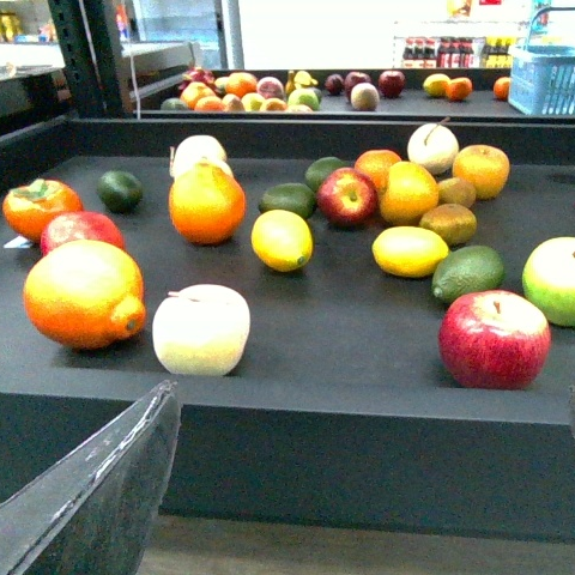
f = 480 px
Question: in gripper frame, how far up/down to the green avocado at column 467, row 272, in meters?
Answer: Shift 0.151 m down.

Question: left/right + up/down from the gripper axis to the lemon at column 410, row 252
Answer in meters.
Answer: Go 0.076 m to the right and 0.153 m down.

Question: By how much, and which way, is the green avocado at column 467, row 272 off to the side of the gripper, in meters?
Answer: Probably 0.126 m to the right.

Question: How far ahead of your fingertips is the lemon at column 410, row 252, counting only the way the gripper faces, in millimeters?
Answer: Roughly 400 mm.

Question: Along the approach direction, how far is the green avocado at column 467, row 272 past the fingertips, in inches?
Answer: Roughly 13.7 in ahead of the tips.

